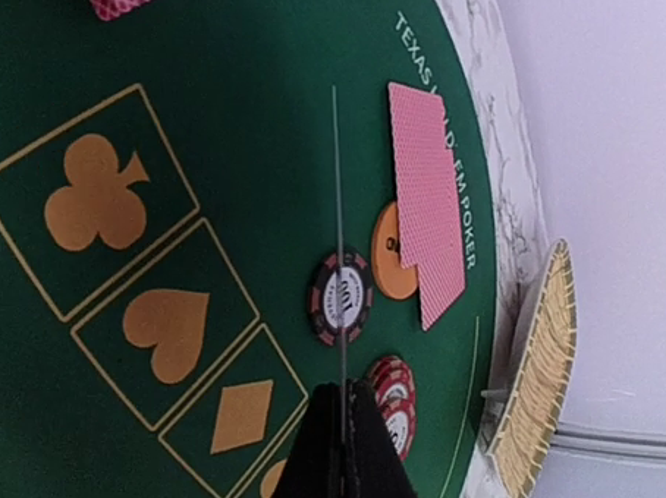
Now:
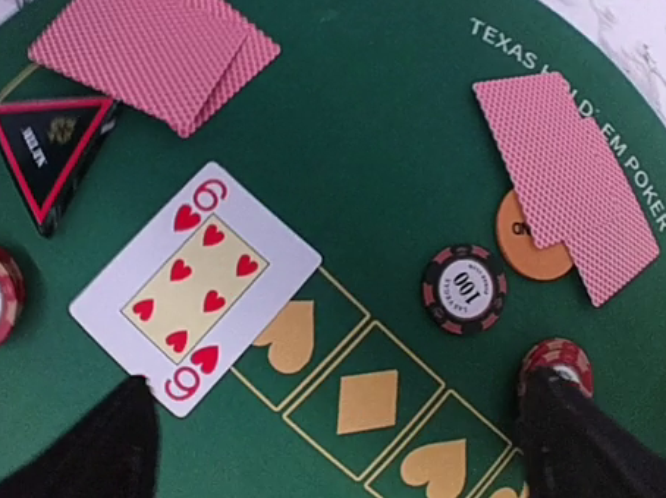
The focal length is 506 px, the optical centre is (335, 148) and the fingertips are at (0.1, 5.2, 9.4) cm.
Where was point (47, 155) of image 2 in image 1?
out of view
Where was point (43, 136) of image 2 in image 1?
out of view
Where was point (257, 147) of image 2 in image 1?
[187, 68]
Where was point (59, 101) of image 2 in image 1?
out of view
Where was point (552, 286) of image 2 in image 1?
[399, 305]
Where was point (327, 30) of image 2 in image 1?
out of view
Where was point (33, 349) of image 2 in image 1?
out of view
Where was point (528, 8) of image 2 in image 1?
[436, 22]
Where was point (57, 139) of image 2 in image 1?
out of view
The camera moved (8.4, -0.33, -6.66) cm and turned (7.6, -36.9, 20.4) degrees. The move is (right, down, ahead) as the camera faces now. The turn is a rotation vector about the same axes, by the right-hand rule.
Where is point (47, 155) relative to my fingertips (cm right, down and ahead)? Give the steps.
Same point in image 1: out of view, so can't triangulate
Depth by eye ≈ 18.6 cm
Right of the camera ≈ -11.9 cm
Down from the camera ≈ 0.3 cm
From the fingertips = (right, down, depth) − fingertips = (-11.9, 0.3, 18.6) − (0.1, 5.2, 9.4) = (-12.0, -4.9, 9.2) cm
Would closing now pinch that exact spot? no
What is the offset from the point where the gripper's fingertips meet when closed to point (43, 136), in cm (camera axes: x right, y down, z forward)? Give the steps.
Same point in image 1: out of view, so can't triangulate
Depth by eye ≈ 18.8 cm
Right of the camera ≈ -12.3 cm
Down from the camera ≈ -0.5 cm
From the fingertips = (right, down, depth) − fingertips = (-12.3, -0.5, 18.8) − (0.1, 5.2, 9.4) = (-12.4, -5.7, 9.4) cm
Would closing now pinch that exact spot? no
